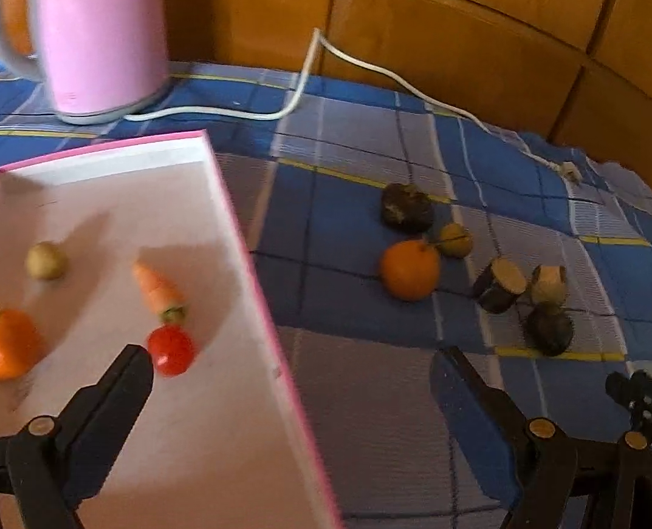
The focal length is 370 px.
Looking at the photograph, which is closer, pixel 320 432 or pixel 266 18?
pixel 320 432

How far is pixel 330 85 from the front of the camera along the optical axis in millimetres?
434

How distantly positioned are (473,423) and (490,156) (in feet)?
1.268

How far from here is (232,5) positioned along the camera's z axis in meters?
0.393

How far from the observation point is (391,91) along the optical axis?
17.62 inches

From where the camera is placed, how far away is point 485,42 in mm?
418

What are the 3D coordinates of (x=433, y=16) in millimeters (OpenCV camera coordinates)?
(151, -322, 398)

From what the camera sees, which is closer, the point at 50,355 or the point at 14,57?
the point at 50,355

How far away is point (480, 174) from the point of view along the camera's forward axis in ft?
1.268

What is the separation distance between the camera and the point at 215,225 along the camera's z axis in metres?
0.249

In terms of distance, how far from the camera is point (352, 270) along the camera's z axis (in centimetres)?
25.8

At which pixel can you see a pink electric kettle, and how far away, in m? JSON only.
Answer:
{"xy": [99, 8], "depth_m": 0.231}

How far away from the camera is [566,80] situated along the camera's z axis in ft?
1.444

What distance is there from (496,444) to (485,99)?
538mm

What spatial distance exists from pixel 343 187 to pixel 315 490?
239 mm

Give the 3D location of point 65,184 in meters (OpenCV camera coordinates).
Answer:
(-0.213, -0.064, 0.247)

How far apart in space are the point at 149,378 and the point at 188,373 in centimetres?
8.7
